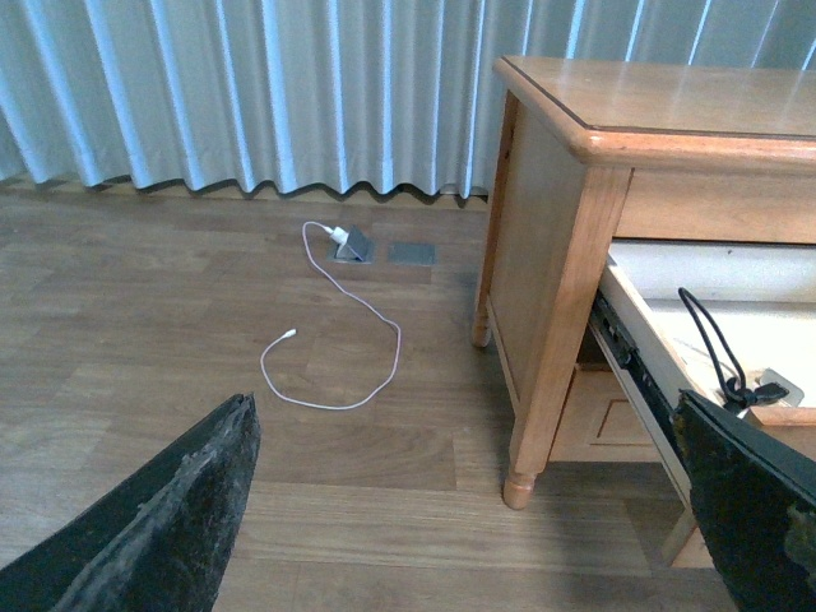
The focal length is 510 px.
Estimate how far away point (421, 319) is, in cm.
108.5
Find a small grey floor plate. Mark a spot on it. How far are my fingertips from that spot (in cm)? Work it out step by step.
Where the fingertips would meet: at (452, 420), depth ~ 10.2 cm
Small grey floor plate: at (403, 254), depth ~ 133.3 cm
Ahead = object depth - fingertip depth = 133.3 - 10.2 = 123.1 cm
Right of the fingertips ~ -2.0 cm
Down from the fingertips ~ -17.6 cm
Straight-line distance = sqrt(ahead**2 + right**2 + down**2) = sqrt(123.1**2 + (-2.0)**2 + (-17.6)**2) = 124.4 cm
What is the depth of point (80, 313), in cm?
107.0
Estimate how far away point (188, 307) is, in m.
1.09
